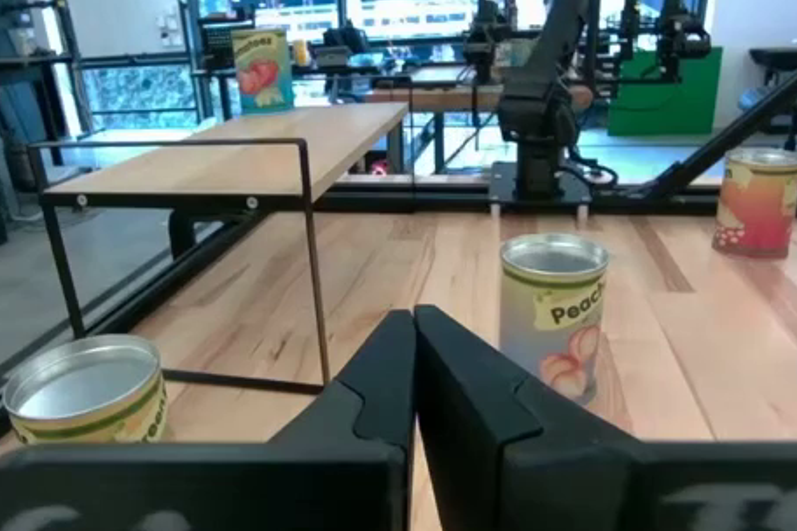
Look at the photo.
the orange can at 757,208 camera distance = 54.7 centimetres
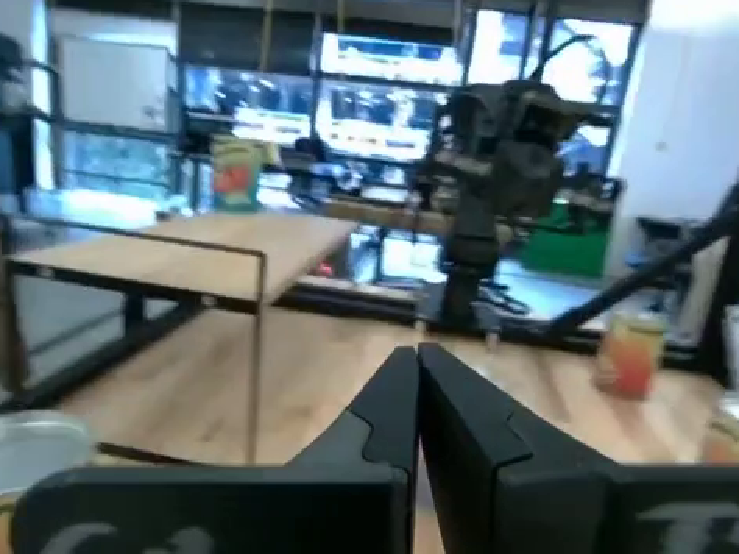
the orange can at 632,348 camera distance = 59.5 centimetres
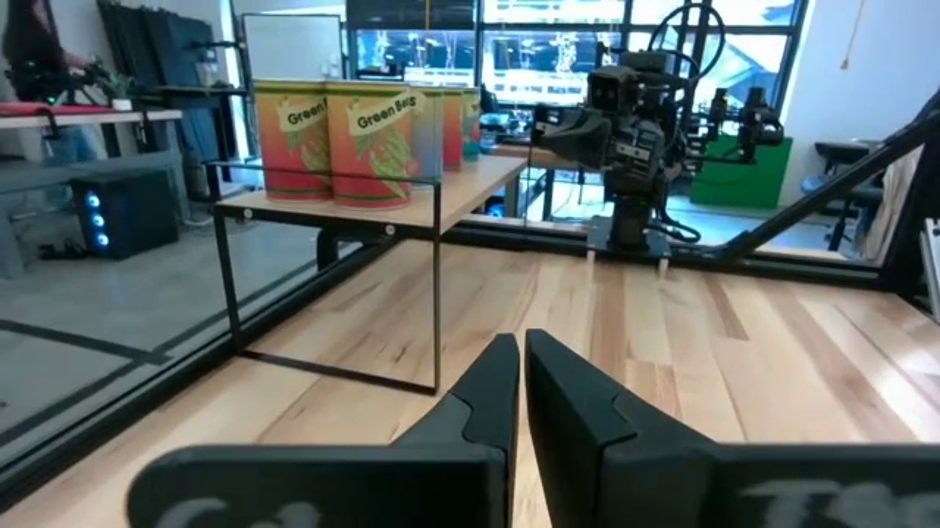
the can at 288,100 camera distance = 37.5 centimetres
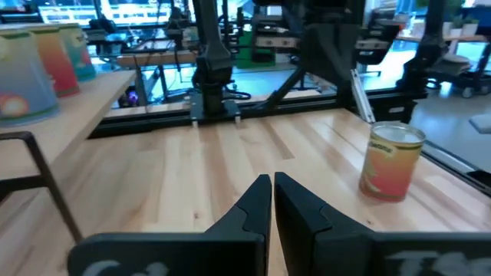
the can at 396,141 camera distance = 32.0 centimetres
